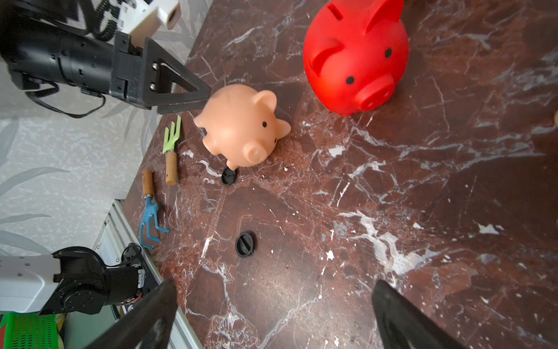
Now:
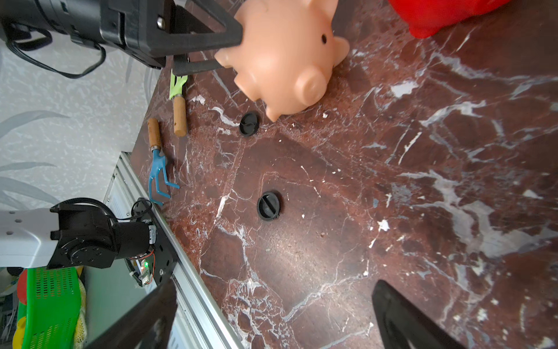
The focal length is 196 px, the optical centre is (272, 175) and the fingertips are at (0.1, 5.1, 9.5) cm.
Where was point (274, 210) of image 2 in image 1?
[249, 248]
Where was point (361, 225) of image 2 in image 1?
[315, 256]
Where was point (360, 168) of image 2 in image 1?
[312, 210]
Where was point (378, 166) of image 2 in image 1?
[323, 208]
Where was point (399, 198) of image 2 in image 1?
[339, 233]
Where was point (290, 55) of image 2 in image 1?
[240, 132]
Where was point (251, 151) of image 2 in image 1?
[231, 198]
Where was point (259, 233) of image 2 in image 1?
[237, 269]
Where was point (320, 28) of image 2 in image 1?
[262, 117]
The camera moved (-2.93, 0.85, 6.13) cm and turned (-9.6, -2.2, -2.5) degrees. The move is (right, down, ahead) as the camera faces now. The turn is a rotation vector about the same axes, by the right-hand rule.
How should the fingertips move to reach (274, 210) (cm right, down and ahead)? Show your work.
Match in image 1: (249, 248)
Lens distortion: small
With the camera's turn undone = (249, 248) rotated by (9.6, 2.2, 2.5) degrees = (255, 211)
Shift in x = 255 - 274 = -19 px
Pixels from centre = 255 - 272 = -17 px
Depth = (focal length * move right - pixels from centre * move ahead) / shift = (196 * (-2.93) - (-17) * 6.13) / (-19) = (-574.28 - (-104.21)) / (-19) = -470.07 / (-19) = 24.7 cm
Right of the camera ~ 0.2 cm
Down from the camera ~ 4.0 cm
From the fingertips = (right, down, depth) - fingertips = (0.2, 4.0, 24.7) - (0.1, 5.1, 9.5) = (0.1, -1.1, 15.2) cm
If I closed now, would that point be between the fingertips? no
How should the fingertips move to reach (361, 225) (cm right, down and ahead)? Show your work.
Match in image 1: (315, 256)
Lens distortion: small
With the camera's turn undone = (315, 256) rotated by (9.6, 2.2, 2.5) degrees = (318, 222)
Shift in x = 318 - 361 = -43 px
Pixels from centre = 318 - 272 = 46 px
Depth = (focal length * move right - pixels from centre * move ahead) / shift = (196 * (-2.93) - 46 * 6.13) / (-43) = (-574.28 - 281.98) / (-43) = -856.26 / (-43) = 19.9 cm
Right of the camera ~ 9.1 cm
Down from the camera ~ 4.7 cm
From the fingertips = (right, down, depth) - fingertips = (9.1, 4.7, 19.9) - (0.1, 5.1, 9.5) = (9.0, -0.4, 10.4) cm
If I closed now, would that point be between the fingertips? no
